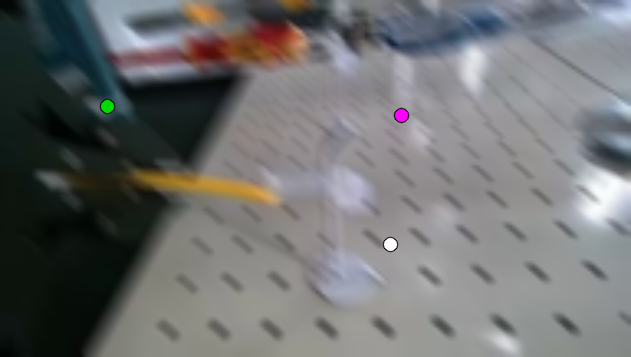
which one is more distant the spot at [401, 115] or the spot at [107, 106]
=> the spot at [401, 115]
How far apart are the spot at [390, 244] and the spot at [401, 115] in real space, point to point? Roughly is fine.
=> about 6 inches
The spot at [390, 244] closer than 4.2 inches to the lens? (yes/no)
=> no
